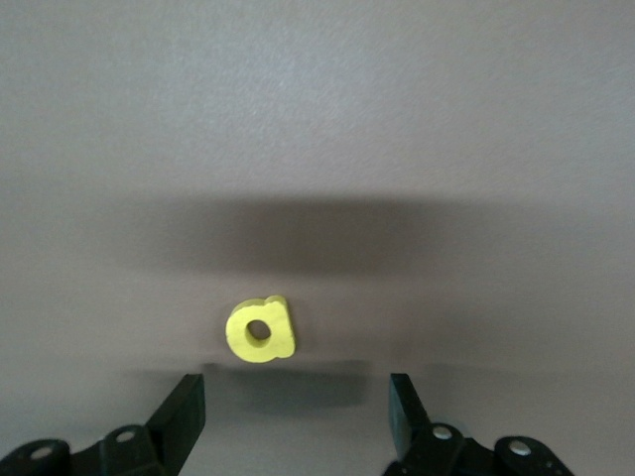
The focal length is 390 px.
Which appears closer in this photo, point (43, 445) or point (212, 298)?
point (43, 445)

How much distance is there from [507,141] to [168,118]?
4.90 inches

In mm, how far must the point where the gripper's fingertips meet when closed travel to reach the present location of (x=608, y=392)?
137

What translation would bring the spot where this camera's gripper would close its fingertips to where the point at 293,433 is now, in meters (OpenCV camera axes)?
(-0.002, 0.022, 0.004)

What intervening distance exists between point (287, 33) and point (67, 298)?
13.2 cm

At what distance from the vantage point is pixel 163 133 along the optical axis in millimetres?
139

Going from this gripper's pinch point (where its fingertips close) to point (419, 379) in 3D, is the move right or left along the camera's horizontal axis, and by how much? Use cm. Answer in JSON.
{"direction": "right", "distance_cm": 5.2}

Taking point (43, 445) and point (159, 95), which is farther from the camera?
point (159, 95)

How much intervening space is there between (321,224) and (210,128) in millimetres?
54

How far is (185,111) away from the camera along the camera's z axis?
137mm

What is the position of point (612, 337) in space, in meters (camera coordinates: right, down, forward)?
(0.124, 0.040, 0.162)

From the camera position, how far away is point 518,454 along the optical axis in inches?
3.83

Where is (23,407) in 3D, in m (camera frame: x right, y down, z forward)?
(-0.126, 0.070, 0.162)

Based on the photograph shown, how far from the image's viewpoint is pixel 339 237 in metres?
0.149

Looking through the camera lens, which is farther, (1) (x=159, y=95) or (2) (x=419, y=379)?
(2) (x=419, y=379)

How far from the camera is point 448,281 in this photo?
0.154 meters

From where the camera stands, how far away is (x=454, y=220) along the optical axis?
0.148 meters

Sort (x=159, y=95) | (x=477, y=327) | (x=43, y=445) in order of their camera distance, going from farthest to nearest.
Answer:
(x=477, y=327) → (x=159, y=95) → (x=43, y=445)

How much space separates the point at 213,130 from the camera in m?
0.139

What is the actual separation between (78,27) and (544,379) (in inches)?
8.91

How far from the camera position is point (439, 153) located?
0.142 m

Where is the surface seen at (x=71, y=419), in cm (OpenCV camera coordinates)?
(-10.7, 7.6, 16.4)

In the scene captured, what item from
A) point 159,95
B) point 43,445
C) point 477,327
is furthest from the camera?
point 477,327

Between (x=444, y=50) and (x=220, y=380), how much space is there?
0.507ft

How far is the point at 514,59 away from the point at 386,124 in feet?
0.165

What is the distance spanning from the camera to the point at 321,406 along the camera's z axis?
0.165 m

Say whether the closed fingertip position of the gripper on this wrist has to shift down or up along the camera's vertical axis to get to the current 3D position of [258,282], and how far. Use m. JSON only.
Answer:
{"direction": "up", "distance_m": 0.047}
